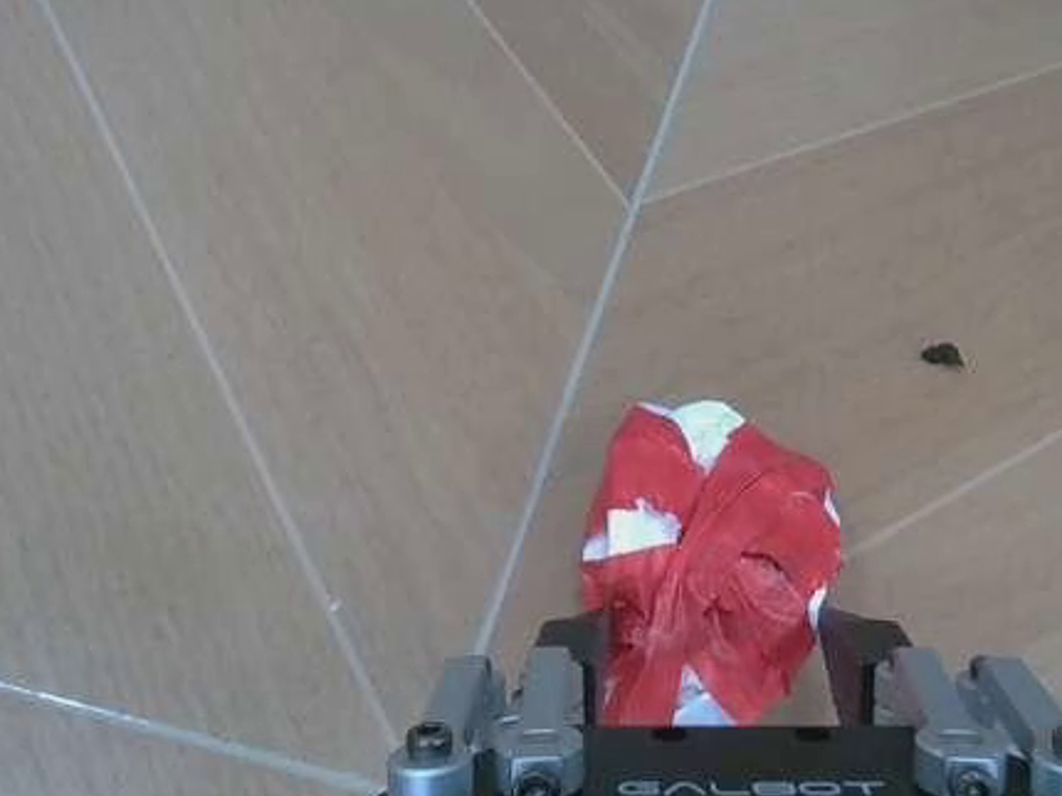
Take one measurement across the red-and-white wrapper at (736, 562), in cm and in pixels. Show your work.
Actual span ≈ 5.6 cm
Edges: (584, 562), (838, 562)
Span in pixels = 838 − 584 = 254 px
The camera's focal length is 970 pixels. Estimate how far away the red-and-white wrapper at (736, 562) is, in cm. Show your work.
Distance from the camera = focal length × actual span ÷ span in pixels = 970 × 5.6 ÷ 254 = 21.4 cm
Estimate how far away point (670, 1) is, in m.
0.415
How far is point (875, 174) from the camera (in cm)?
36.8
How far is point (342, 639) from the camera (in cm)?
24.1
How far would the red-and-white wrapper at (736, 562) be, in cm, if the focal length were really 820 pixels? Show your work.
Distance from the camera = focal length × actual span ÷ span in pixels = 820 × 5.6 ÷ 254 = 18.1 cm
